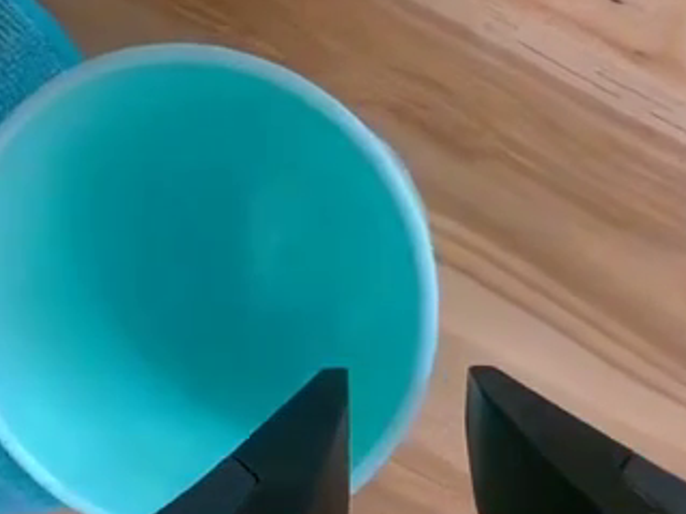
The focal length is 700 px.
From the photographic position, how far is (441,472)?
0.22 m

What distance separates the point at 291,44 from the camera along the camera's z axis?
0.21m

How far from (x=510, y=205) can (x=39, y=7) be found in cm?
15.4

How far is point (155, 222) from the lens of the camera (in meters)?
0.17

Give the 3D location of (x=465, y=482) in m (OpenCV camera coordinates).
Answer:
(0.039, 0.072, 0.219)

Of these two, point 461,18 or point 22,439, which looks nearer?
point 22,439

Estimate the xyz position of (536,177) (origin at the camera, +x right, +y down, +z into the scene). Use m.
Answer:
(0.057, -0.023, 0.204)

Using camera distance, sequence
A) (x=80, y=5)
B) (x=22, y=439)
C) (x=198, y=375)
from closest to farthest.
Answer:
1. (x=22, y=439)
2. (x=198, y=375)
3. (x=80, y=5)

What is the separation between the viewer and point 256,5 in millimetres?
207

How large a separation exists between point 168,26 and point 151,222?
76mm

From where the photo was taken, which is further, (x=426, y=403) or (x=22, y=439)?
(x=426, y=403)

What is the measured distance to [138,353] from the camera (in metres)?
0.17

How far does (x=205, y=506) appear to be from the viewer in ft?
0.20

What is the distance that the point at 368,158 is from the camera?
4.34 inches

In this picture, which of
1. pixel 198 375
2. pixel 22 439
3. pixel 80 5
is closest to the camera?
pixel 22 439

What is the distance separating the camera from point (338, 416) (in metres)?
0.09

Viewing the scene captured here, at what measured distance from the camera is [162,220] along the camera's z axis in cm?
16.9

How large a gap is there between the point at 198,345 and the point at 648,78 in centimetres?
14.4

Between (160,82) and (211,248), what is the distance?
0.210 feet

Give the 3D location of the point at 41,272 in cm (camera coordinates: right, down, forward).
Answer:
(-6.1, 0.3, 14.2)

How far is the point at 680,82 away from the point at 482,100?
55mm

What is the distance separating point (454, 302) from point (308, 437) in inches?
5.47
